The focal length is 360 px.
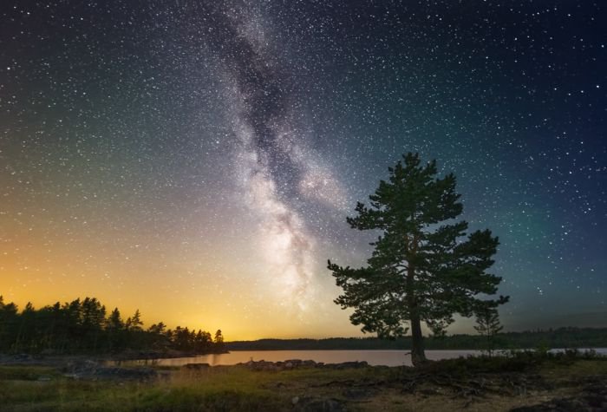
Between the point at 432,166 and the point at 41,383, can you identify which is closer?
the point at 41,383

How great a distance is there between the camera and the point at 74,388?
62.5ft

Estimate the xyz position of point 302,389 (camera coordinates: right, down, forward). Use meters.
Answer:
(-0.06, 9.14, 17.72)

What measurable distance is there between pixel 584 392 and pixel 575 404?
211 cm

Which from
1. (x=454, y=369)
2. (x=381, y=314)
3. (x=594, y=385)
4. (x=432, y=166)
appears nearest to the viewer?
(x=594, y=385)

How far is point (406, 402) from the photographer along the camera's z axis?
1398 cm

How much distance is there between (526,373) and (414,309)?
8355 mm

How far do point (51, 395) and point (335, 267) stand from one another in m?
19.2

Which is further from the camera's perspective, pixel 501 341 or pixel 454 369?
pixel 501 341

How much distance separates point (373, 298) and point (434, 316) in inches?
174

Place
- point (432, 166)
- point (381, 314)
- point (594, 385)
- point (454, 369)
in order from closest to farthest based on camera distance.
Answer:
1. point (594, 385)
2. point (454, 369)
3. point (381, 314)
4. point (432, 166)

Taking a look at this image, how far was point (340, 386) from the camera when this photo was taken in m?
18.5

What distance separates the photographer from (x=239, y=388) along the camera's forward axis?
1686cm

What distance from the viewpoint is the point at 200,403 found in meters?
13.5

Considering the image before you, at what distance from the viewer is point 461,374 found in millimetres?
18109

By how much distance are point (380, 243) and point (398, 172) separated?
775cm

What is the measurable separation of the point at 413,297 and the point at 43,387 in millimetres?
22975

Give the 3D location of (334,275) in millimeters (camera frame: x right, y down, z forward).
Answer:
(2480, 5588, 28703)

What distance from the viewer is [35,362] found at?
55.1 m

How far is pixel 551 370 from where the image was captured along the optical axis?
17.8m

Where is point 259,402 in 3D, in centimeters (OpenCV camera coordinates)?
(-171, 765, 1391)

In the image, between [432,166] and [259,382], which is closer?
[259,382]

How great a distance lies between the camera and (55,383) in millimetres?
19984
